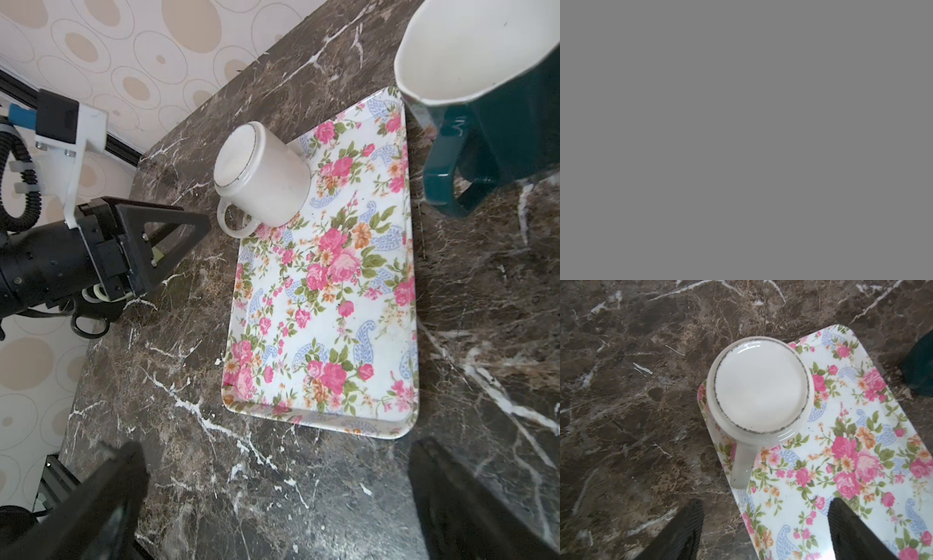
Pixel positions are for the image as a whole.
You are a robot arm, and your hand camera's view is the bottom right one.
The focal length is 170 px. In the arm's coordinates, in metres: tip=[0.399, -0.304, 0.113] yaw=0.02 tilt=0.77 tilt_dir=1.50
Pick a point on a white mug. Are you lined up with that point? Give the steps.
White mug: pixel (761, 386)
Going straight down, the gripper lands at: (755, 490)
Error right in the picture ≈ 0.000 m
Error up in the picture ≈ 0.073 m
Picture right, in the arm's axes = (cos(yaw), sin(yaw)) = (cos(0.02), sin(0.02)) = (1.000, 0.020)
Picture up, in the arm's axes = (-sin(yaw), cos(yaw)) = (-0.020, 1.000)
Move = error right × picture right + error up × picture up = 0.000 × (1.000, 0.020) + 0.073 × (-0.020, 1.000) = (-0.001, 0.073) m
Target = tip + move = (0.399, -0.304) + (-0.001, 0.073) = (0.398, -0.231) m
Length of the move = √((-0.001)² + 0.073²) = 0.073 m
Lined up (within 0.02 m)? 0.073 ≥ 0.02, so no
